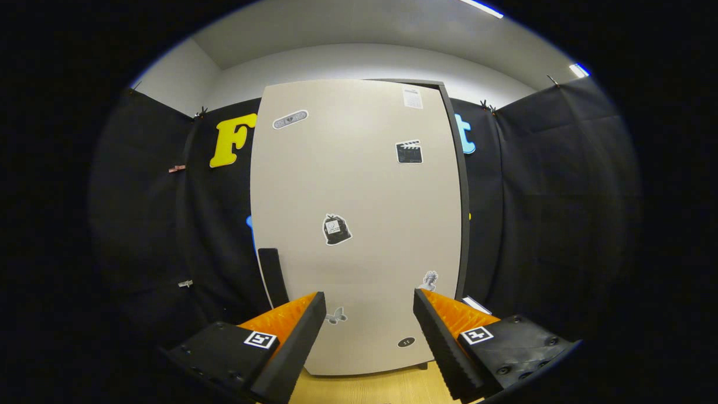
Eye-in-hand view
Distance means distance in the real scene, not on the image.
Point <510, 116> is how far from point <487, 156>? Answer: 0.395 m
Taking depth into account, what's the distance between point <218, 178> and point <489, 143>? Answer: 1.593 m
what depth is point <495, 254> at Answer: 0.924 m
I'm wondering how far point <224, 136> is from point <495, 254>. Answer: 1.806 m
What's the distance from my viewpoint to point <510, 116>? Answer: 0.811 m
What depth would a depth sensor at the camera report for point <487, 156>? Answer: 0.945 m
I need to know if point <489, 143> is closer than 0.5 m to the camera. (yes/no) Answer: No
